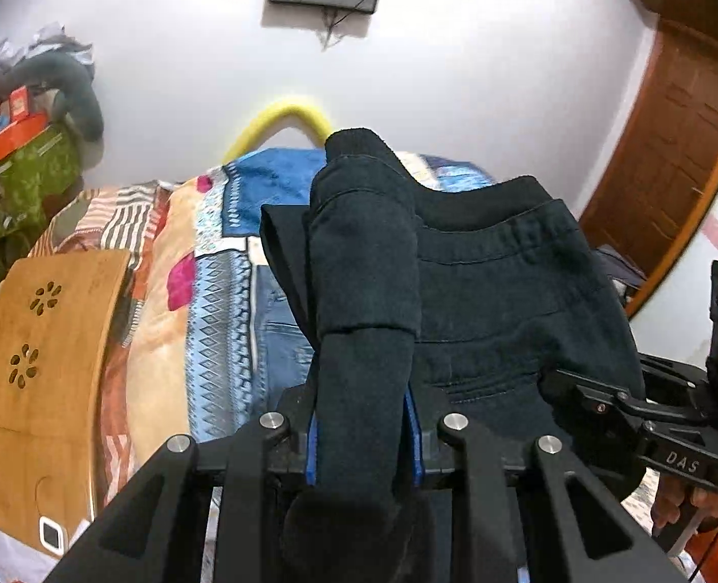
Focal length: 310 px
The camera sees the dark pants at (491, 286) at a depth of 16.9 cm.
The direct distance between the dark pants at (491, 286) and the bed at (221, 271) works out to 35.6 cm.
The bed at (221, 271) lies at roughly 40.5 cm from the camera.
Looking through the camera, the spot at (492, 309) is about 16.5 cm away.
The spot at (363, 451) is at a depth of 8.0 cm.
Comparing how far the spot at (630, 220) and the spot at (241, 204) are from the camera, the nearer is the spot at (241, 204).
Measured point to point, the spot at (363, 451) and the spot at (175, 249) are 48.5 cm apart.
The spot at (196, 123) sits 102.3 cm from the camera.
